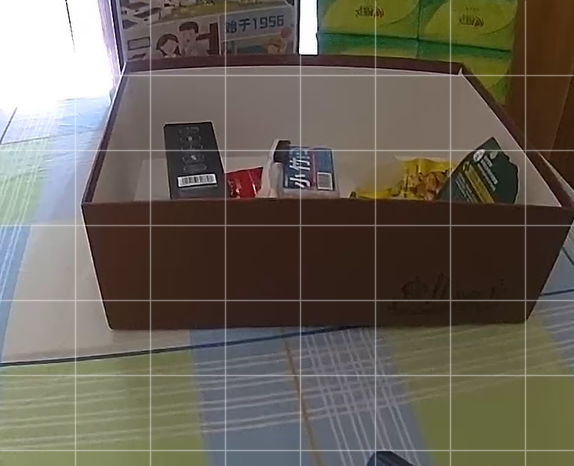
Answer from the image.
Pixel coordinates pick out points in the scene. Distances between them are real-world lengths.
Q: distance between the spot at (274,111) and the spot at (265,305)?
244 mm
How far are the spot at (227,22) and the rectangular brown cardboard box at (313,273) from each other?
365 mm
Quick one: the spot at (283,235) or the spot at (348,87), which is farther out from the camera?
the spot at (348,87)
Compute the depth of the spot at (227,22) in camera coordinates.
625 mm
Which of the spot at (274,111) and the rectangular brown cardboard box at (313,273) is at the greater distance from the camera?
the spot at (274,111)
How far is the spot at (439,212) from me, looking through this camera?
367 mm
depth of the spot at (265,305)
411 mm
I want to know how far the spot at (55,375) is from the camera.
381 mm
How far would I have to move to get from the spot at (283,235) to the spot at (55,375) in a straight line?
193 mm
